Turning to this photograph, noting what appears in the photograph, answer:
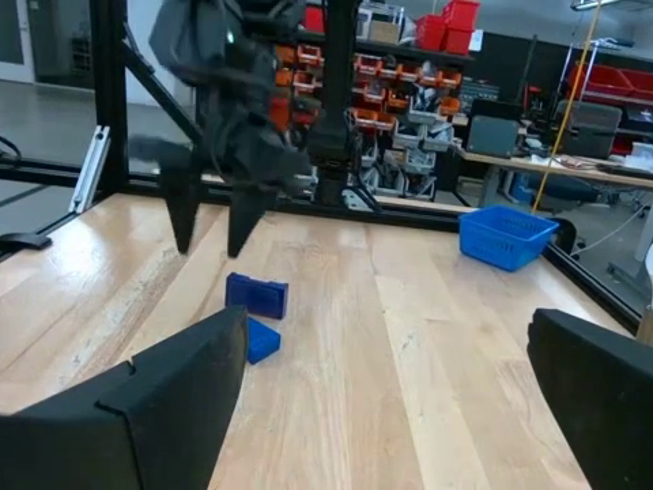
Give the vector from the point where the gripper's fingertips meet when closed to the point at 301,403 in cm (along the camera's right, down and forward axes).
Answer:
(-3.4, 10.3, 23.1)

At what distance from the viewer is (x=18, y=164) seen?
0.77 meters

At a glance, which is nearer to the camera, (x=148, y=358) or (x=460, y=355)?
(x=148, y=358)

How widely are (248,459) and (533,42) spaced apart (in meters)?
3.75

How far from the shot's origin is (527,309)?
529 millimetres

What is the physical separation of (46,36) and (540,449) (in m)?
5.53

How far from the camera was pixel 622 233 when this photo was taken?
3.48 m

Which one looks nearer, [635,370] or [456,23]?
[635,370]

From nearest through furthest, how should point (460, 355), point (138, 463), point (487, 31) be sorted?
point (138, 463), point (460, 355), point (487, 31)

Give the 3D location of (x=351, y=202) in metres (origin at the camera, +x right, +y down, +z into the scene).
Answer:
(0.046, -0.076, 0.785)

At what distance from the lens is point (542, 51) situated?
10.709ft

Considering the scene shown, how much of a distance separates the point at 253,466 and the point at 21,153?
798 mm

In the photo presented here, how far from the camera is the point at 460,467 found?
297 millimetres

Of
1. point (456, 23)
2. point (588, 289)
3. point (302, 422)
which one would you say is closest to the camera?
point (302, 422)

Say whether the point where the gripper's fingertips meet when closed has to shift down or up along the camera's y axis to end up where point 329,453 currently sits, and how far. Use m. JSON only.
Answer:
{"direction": "down", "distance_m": 0.123}

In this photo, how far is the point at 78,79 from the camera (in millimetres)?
4608

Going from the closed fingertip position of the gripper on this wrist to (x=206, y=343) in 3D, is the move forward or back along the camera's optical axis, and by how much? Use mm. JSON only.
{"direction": "back", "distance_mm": 27}

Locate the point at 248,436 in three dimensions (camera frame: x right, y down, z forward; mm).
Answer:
(-54, 132, 305)

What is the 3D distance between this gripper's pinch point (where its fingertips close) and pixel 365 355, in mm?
311

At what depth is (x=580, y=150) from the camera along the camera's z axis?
2418 mm

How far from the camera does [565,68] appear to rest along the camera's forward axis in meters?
3.24

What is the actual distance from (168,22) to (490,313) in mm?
434

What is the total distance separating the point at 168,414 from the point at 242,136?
0.36 metres

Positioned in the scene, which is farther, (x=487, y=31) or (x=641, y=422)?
(x=487, y=31)

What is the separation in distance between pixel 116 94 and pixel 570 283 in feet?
2.43

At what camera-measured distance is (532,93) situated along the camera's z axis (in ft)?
10.80

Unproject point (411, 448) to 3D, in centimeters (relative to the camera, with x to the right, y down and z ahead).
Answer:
(6.1, 14.5, 30.9)
